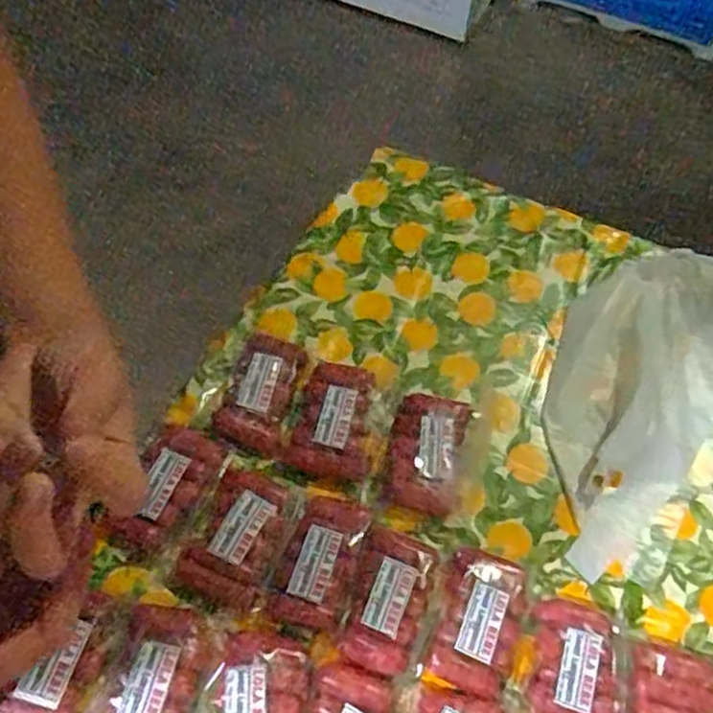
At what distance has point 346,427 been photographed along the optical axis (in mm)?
783

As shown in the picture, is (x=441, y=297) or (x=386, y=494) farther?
(x=441, y=297)

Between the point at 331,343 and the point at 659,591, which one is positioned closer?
the point at 659,591

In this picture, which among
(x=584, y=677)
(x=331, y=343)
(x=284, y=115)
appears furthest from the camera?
(x=284, y=115)

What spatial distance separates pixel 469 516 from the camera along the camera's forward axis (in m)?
0.763

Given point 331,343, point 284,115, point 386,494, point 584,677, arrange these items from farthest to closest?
point 284,115, point 331,343, point 386,494, point 584,677

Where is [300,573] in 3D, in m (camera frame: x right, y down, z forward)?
(-0.055, 0.215, 0.708)

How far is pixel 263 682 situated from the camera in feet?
2.179

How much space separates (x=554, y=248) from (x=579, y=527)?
0.353 metres

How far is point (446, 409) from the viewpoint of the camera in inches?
31.45

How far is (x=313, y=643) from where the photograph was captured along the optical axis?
69.8 centimetres

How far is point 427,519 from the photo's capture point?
2.486ft

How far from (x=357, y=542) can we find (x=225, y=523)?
136 mm

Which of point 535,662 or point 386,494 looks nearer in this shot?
point 535,662

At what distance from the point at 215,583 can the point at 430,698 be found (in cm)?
23.5

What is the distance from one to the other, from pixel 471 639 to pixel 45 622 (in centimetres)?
44.5

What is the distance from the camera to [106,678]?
2.179 feet

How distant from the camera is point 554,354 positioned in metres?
0.859

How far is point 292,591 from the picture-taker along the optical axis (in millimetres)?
699

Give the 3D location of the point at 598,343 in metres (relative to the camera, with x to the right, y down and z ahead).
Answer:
(0.290, -0.015, 0.858)

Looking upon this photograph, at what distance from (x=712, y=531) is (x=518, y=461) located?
0.706ft

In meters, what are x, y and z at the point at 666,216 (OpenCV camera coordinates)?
(0.648, -0.293, 1.497)

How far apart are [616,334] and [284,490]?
1.426ft
